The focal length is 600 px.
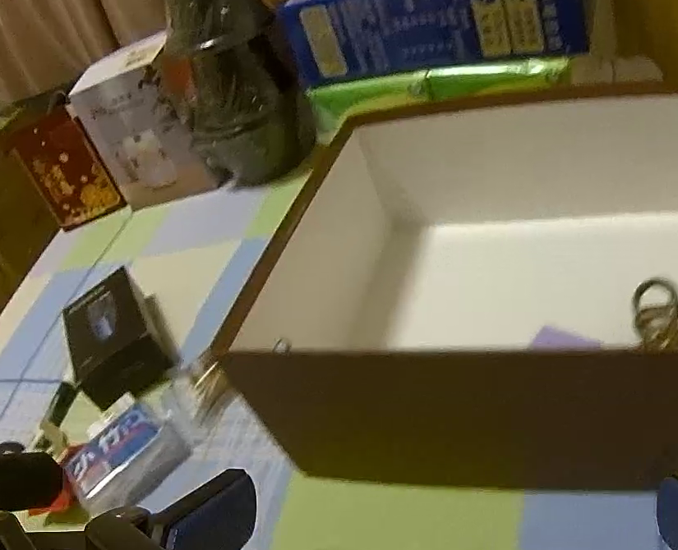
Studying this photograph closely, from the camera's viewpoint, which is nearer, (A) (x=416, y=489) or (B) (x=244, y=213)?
(A) (x=416, y=489)

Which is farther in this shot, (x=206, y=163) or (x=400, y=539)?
(x=206, y=163)

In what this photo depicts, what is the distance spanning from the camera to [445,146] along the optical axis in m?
0.46

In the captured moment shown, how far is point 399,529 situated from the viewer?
0.32m

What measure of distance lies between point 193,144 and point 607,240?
445 mm

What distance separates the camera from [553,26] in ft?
1.52

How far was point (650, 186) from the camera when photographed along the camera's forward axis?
0.41 m

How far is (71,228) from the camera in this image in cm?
79.4

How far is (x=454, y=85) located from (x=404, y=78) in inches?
1.88

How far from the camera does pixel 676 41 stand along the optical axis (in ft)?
2.04

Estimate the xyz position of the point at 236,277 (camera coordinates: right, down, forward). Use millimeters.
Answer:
(-95, 2, 566)

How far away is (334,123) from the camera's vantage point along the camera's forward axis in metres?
0.61

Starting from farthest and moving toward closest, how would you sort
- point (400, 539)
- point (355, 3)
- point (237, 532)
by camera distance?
point (355, 3)
point (400, 539)
point (237, 532)

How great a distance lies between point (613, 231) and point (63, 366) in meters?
0.52

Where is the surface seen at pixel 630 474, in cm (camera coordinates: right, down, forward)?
(14.2, 9.8, 26.9)

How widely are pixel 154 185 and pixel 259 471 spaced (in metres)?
0.45

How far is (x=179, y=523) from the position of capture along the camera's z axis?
96mm

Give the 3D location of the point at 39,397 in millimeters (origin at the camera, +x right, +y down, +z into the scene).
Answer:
(-299, 111, 547)

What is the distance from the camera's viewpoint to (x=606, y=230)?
43.5 cm

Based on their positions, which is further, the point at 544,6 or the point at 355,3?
the point at 355,3

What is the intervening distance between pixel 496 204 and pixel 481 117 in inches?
3.11

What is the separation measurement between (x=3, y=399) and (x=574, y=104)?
1.956 ft

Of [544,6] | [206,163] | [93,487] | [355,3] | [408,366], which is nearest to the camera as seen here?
[408,366]
